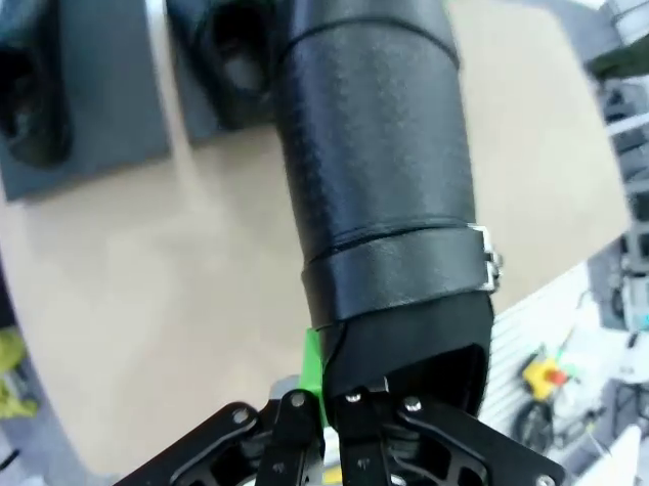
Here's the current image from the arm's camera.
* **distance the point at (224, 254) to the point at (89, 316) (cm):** 19
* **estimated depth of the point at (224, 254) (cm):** 44
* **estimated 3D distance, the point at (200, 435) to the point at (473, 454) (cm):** 7
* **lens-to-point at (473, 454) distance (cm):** 8
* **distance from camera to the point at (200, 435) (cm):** 9
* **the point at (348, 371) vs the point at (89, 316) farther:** point at (89, 316)
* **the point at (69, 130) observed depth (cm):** 32
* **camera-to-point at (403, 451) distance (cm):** 10
